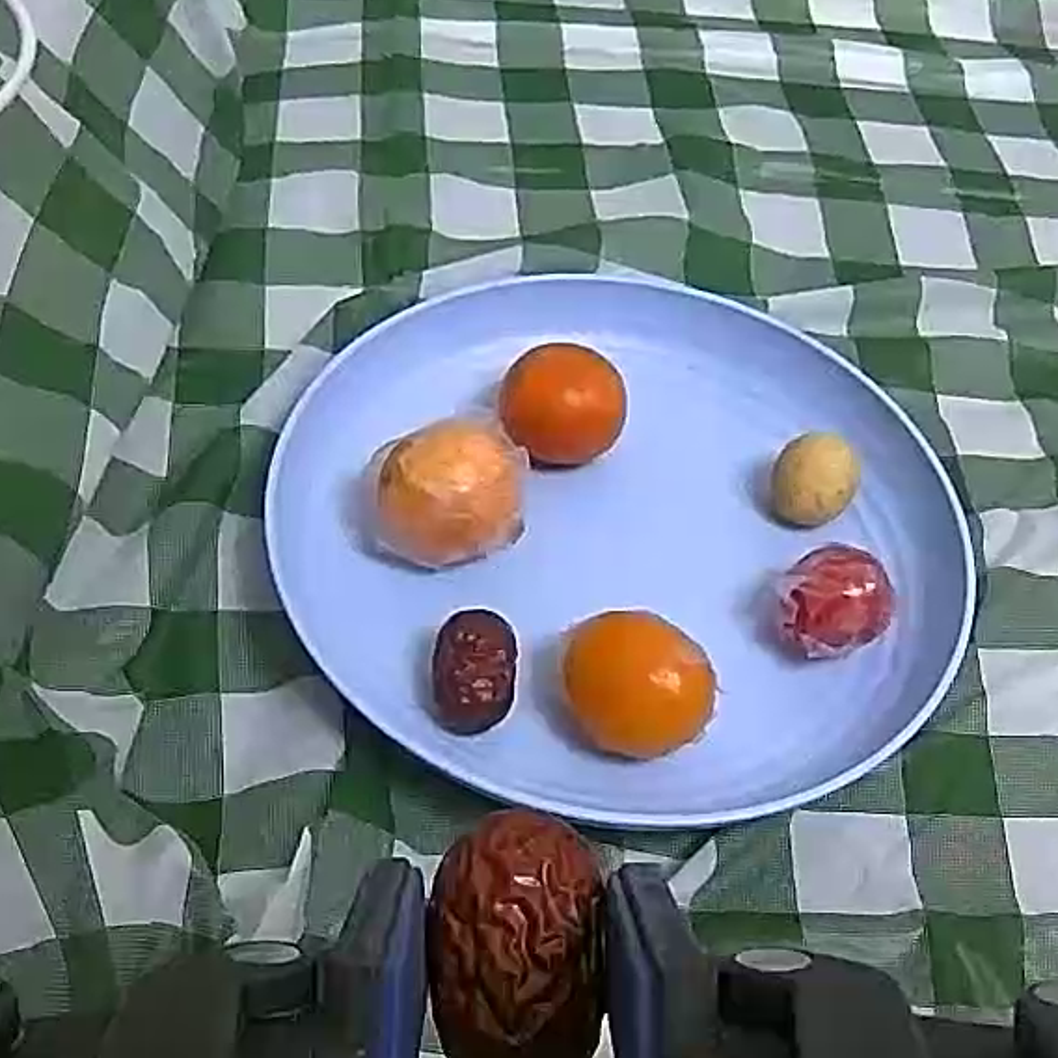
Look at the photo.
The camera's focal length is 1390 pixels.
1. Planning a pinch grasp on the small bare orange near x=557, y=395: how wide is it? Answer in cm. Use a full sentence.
The true width of the small bare orange near x=557, y=395 is 3.7 cm.
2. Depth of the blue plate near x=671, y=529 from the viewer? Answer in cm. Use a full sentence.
Looking through the camera, the blue plate near x=671, y=529 is about 40.8 cm away.
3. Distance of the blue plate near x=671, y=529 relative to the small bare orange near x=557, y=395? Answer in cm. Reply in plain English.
Straight-line distance, the small bare orange near x=557, y=395 to the blue plate near x=671, y=529: 5.2 cm.
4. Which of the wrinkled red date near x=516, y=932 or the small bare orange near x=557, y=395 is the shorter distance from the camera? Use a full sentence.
From the camera's viewpoint, the closer of the wrinkled red date near x=516, y=932 and the small bare orange near x=557, y=395 is the wrinkled red date.
